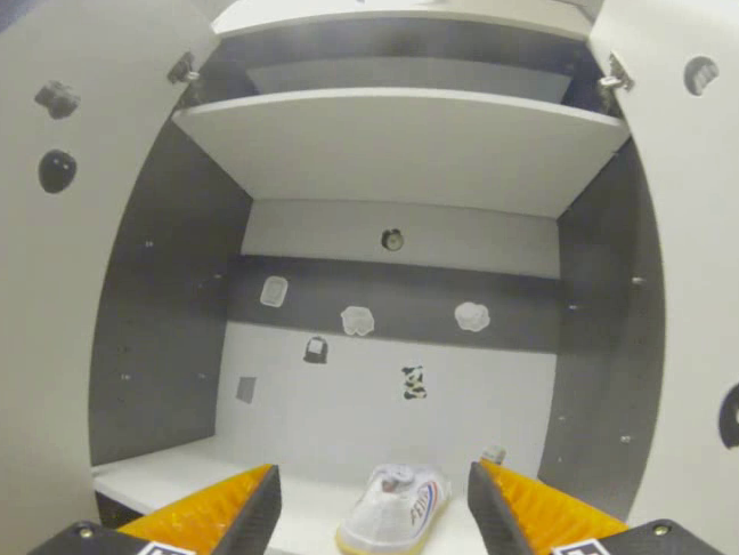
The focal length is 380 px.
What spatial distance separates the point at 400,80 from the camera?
0.47 meters

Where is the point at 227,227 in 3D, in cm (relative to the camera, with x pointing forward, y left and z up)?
(52.2, 21.4, 8.9)

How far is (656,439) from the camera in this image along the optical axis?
172mm

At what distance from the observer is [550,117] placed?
306 mm

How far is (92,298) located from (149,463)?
228 millimetres

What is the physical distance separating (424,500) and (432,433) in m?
0.23

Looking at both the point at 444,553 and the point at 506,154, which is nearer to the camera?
the point at 444,553

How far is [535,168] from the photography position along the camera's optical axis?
1.334ft

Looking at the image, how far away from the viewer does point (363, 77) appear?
47.3 centimetres

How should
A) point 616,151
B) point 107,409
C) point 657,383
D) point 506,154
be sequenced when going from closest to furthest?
point 657,383, point 107,409, point 616,151, point 506,154

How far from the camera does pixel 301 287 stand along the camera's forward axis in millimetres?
549

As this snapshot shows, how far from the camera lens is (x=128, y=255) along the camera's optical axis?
31.6cm

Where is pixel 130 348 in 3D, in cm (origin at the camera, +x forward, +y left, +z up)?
(32.5, 25.8, -7.9)

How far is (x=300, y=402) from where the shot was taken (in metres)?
0.51

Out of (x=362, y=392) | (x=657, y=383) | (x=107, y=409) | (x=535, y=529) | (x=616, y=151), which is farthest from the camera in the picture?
(x=362, y=392)

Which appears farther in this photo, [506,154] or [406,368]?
[406,368]

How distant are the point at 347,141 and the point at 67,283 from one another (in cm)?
34.1

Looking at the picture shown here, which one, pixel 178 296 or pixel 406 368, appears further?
pixel 406 368

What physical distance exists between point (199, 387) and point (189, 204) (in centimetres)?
28.8

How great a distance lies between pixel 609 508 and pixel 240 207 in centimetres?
65.1

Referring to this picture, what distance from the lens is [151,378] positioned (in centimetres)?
35.9

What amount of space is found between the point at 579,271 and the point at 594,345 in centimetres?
12.3

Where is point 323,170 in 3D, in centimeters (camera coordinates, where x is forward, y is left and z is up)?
(48.6, 6.4, 16.9)
